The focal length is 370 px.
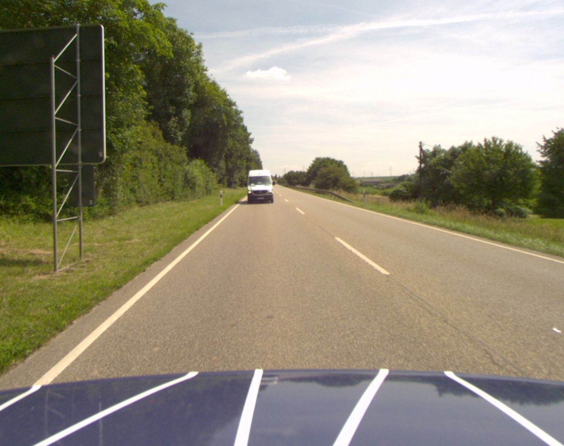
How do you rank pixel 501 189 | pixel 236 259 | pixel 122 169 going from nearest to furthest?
pixel 236 259 → pixel 122 169 → pixel 501 189

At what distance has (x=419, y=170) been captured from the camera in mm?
54753

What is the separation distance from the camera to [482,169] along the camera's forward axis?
38.2 m

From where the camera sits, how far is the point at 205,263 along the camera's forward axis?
25.9ft

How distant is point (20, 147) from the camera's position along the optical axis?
765 cm

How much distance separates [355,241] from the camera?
35.7 ft

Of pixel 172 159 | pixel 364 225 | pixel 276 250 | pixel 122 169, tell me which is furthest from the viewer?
pixel 172 159

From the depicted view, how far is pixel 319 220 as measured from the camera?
16324 mm

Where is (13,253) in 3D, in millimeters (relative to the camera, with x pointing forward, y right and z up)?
(8341, -6276, -704)

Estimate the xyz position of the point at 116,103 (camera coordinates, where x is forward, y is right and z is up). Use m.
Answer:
(14.80, -7.06, 5.04)

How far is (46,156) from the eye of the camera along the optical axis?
7.68m

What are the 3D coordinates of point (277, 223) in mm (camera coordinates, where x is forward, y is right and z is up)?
(15588, -261, 16)

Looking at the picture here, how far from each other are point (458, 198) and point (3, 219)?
4956 cm

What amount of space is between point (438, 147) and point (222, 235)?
165 feet

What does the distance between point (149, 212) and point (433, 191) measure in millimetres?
44211

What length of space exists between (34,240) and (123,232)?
3191 millimetres

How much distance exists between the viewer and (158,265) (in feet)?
25.3

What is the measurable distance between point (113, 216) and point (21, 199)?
14.6 ft

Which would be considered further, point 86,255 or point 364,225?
point 364,225

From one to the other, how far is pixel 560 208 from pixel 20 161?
66.9 metres

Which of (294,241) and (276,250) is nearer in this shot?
(276,250)

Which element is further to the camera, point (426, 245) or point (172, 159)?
point (172, 159)

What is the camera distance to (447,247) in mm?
10396
